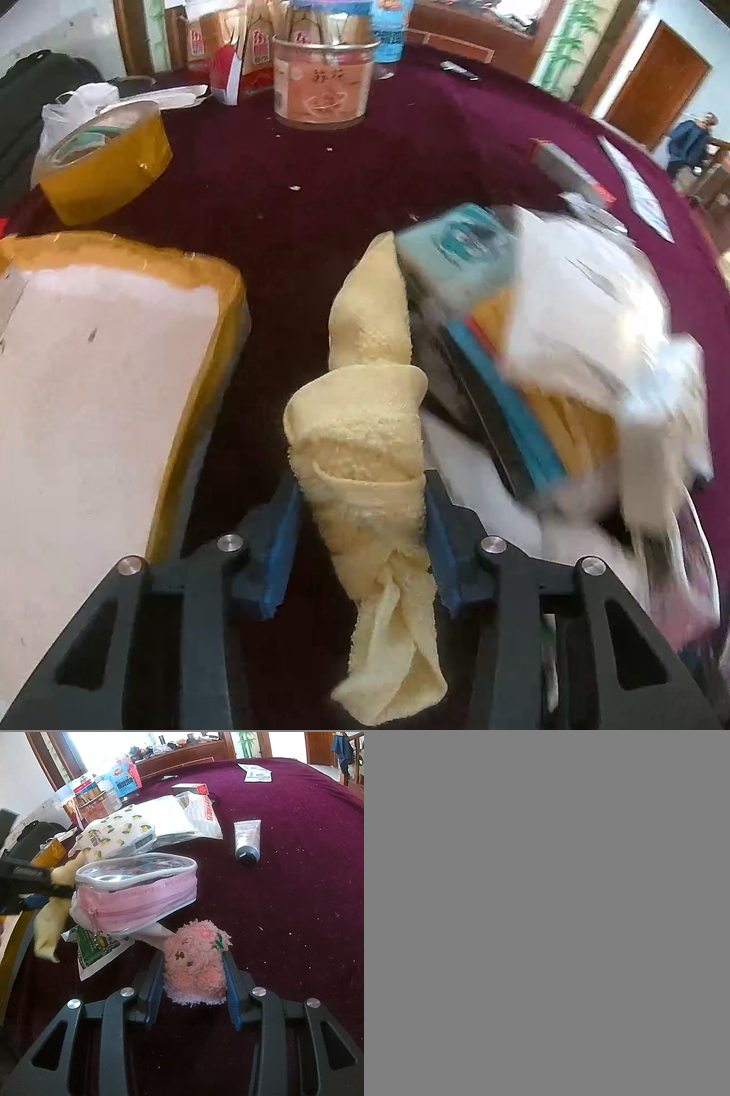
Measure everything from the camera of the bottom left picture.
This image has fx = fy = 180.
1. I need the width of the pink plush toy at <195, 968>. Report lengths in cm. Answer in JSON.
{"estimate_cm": 3.5}
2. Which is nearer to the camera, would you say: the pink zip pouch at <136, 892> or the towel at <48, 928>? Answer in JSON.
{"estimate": "pink zip pouch"}
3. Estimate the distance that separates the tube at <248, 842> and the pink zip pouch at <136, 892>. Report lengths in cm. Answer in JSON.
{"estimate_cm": 12.6}
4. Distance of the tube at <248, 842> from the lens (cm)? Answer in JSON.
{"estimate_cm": 17.5}
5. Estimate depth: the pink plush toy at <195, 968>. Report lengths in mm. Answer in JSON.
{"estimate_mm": 100}
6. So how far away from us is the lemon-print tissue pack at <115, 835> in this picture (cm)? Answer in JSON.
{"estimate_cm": 15.4}
